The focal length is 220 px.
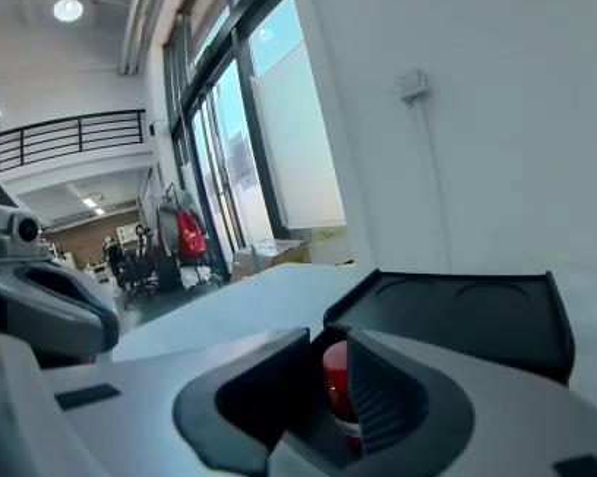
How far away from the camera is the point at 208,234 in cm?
301.7

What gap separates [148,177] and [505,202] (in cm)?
572.6

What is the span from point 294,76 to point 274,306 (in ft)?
4.649

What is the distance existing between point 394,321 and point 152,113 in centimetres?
462.9

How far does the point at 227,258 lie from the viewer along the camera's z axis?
296.8 centimetres

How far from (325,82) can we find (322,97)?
58 mm

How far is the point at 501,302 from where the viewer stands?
17.0cm

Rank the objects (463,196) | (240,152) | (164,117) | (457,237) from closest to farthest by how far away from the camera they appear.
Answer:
(463,196)
(457,237)
(240,152)
(164,117)

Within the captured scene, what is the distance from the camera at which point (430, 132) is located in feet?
1.757

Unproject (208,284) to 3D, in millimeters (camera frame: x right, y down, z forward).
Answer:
(-1264, 646, 3045)

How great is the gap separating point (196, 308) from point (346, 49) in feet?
3.229

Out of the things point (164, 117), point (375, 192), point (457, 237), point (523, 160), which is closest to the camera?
point (523, 160)

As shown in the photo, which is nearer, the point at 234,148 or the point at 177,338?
the point at 177,338

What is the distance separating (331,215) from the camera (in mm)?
1400

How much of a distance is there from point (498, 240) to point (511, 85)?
43.1 centimetres

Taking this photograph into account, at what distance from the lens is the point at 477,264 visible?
1.776 ft

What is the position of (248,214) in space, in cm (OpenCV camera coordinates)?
(-49.8, -23.3, 216.8)

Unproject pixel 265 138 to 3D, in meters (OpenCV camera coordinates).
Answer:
(-0.273, -0.779, 1.642)

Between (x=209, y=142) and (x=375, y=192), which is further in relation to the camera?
(x=209, y=142)

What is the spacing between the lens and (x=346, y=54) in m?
0.640

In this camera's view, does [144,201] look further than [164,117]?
Yes

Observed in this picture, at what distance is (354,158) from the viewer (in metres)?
0.761

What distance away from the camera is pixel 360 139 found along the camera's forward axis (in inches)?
28.25
